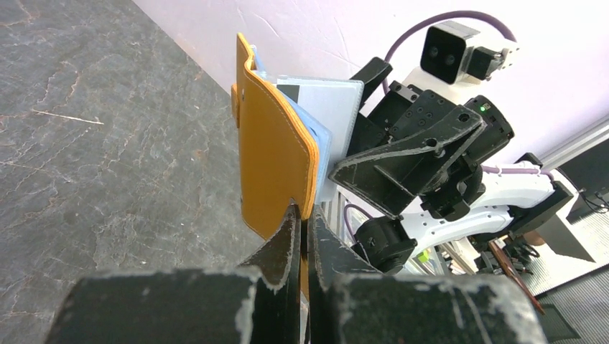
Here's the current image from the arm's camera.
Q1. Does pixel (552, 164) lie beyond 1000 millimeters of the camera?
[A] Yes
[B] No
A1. [B]

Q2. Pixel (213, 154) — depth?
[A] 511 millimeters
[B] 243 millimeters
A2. [A]

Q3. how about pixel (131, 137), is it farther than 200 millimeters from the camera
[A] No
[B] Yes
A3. [B]

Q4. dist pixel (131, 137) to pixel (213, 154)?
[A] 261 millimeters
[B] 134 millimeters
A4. [B]

